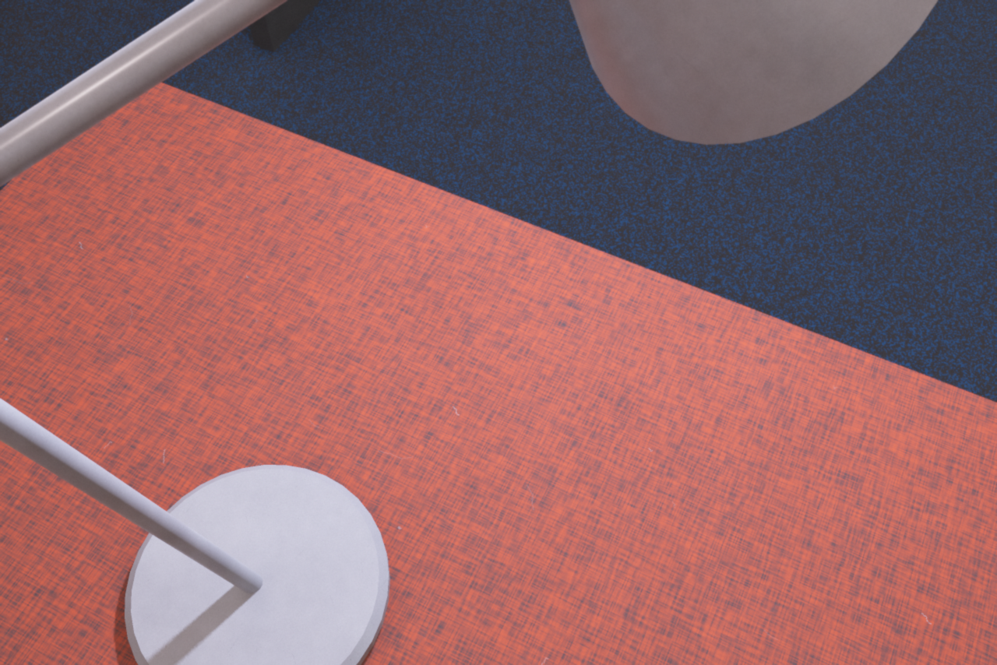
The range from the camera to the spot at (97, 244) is 69.9 cm.
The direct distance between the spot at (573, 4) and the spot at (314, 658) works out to 37.3 cm.
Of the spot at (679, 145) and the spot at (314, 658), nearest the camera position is the spot at (314, 658).
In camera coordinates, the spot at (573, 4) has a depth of 31.1 cm.
